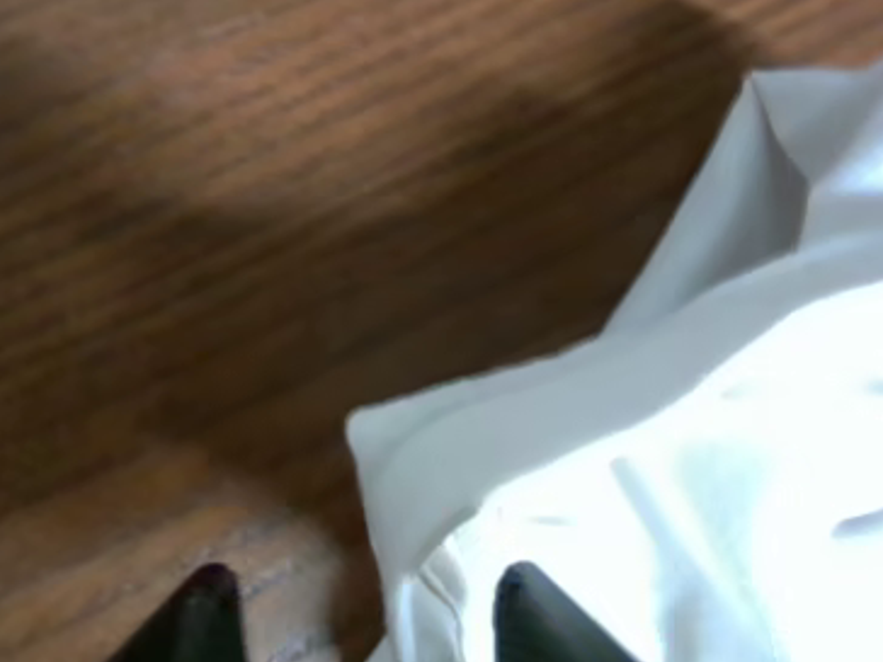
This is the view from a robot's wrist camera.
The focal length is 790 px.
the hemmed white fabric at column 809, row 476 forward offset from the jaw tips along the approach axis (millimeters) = 6
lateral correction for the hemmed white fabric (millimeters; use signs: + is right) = +54
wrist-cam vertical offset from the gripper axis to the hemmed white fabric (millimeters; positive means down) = -14
